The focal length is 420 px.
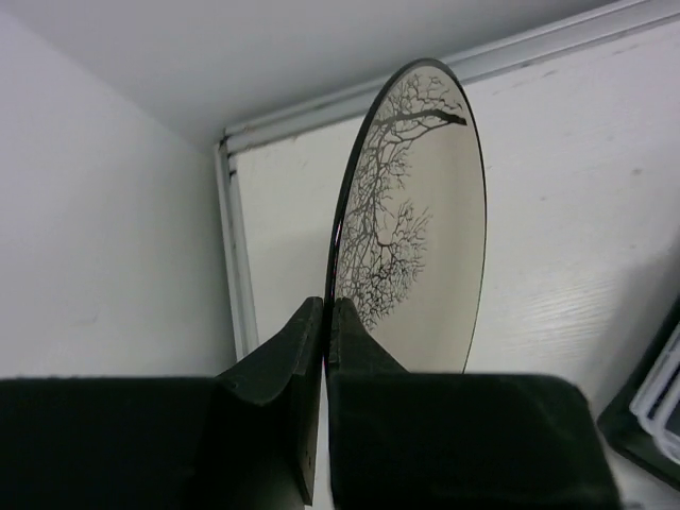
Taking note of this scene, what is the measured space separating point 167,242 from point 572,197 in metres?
0.513

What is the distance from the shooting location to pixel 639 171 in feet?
1.443

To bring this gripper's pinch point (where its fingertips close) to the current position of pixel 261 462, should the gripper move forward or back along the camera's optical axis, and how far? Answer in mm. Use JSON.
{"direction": "back", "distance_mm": 94}

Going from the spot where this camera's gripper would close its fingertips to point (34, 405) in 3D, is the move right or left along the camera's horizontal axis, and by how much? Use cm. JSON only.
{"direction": "left", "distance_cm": 1.9}

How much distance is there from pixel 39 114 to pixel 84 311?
212 millimetres

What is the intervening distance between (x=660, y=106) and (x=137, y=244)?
24.64 inches

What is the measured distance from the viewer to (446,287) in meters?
0.235

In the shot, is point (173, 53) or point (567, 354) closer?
point (567, 354)

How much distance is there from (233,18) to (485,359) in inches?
18.43

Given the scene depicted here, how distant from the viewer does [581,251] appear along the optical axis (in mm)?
443

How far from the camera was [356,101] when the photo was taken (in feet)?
1.853

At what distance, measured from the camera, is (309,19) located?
474 millimetres

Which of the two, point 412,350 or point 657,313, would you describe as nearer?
point 412,350

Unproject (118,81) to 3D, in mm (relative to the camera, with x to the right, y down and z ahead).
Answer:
(-285, -228, 522)

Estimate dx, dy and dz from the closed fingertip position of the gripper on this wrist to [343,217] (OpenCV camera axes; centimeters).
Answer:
(0.6, -3.2, 0.1)

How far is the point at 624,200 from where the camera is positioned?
0.440 meters

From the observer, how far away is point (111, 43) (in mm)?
466

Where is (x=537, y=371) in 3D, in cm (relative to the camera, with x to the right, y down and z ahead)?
(20.5, 11.7, 43.5)

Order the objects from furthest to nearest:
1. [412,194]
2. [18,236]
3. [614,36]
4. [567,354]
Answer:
[614,36] → [567,354] → [18,236] → [412,194]

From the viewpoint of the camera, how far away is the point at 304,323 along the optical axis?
113mm

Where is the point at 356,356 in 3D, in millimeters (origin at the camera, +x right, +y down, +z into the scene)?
(3, 21, 89)

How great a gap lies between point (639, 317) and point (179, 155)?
2.104ft

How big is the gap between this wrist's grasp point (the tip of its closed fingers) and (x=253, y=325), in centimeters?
41.4

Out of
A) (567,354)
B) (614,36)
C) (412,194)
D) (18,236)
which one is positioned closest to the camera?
(412,194)

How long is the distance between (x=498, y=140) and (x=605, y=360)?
0.266 metres

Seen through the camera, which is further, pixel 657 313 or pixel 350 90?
pixel 350 90

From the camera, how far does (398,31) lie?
0.510 m
